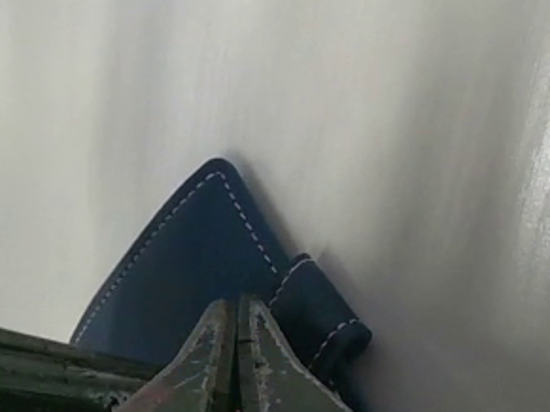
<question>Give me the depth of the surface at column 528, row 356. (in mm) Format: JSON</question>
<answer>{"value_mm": 119}</answer>
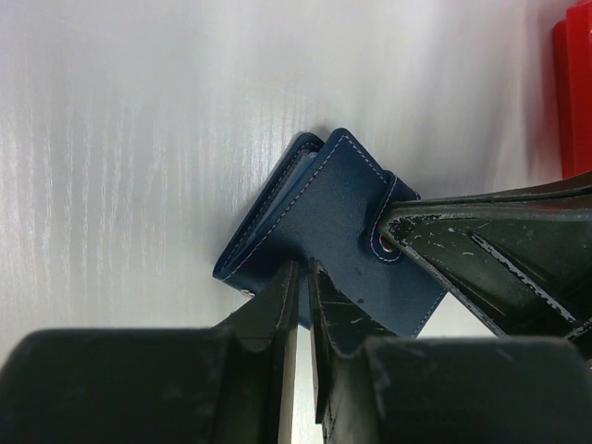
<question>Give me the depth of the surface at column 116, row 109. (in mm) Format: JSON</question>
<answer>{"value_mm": 122}</answer>
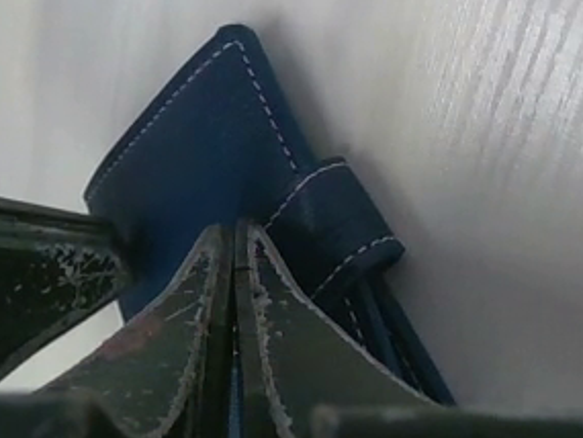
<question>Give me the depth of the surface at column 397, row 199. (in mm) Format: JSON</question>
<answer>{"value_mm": 146}</answer>
